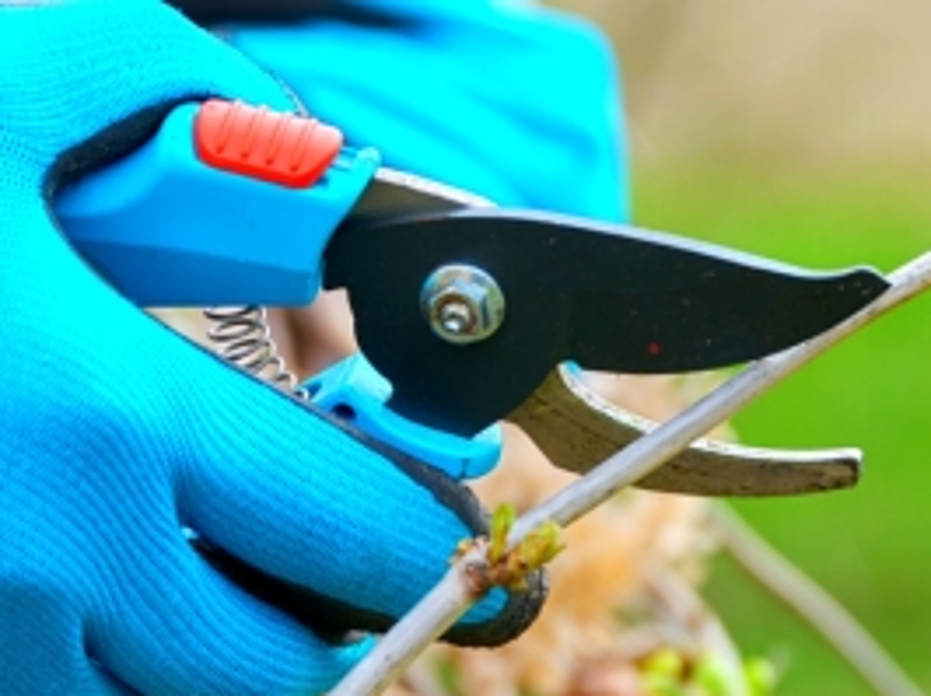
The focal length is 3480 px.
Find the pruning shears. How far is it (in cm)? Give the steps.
Location: (446, 302)
Edges: (54, 197), (859, 456)
Span in pixels = √((859 − 54)² + (456 − 197)²) = 846 px
Physical span ≈ 13.5 cm
Distance = focal length × physical span ÷ span in pixels = 3480 × 13.5 ÷ 846 = 55.5 cm
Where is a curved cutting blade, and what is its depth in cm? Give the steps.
Location: (572, 302)
Edges: (348, 302), (880, 295)
Span in pixels = √((880 − 348)² + (302 − 295)²) = 532 px
Physical span ≈ 8.5 cm
Distance = focal length × physical span ÷ span in pixels = 3480 × 8.5 ÷ 532 = 55.6 cm
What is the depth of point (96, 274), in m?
0.552
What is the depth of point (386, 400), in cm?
57.3
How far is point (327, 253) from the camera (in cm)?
55.9
